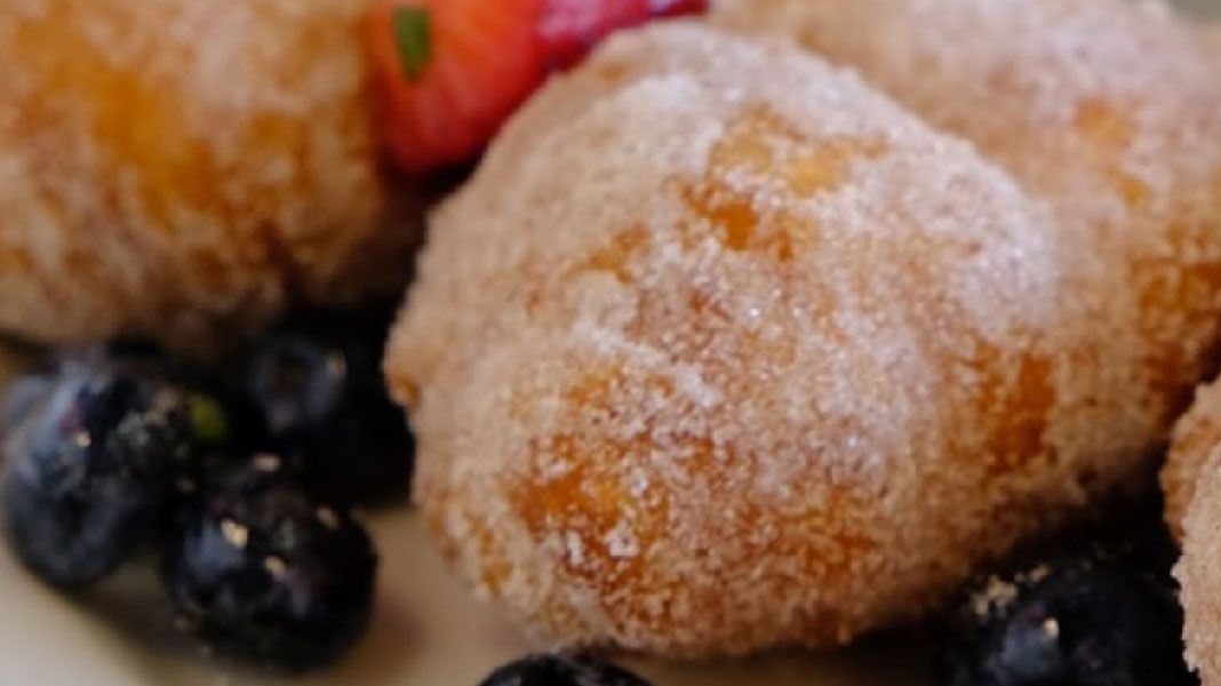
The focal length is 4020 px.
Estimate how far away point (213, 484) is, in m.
0.251
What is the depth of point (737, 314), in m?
0.238
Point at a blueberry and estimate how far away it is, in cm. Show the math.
Location: (1071, 643)
Edges: (942, 629), (1186, 660)
Span in pixels = sqrt((1186 - 942)^2 + (660 - 629)^2) = 246 px
Physical span ≈ 1.4 cm
Distance = focal length * physical span / span in pixels = 4020 * 1.4 / 246 = 22.9 cm
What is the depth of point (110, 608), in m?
0.252
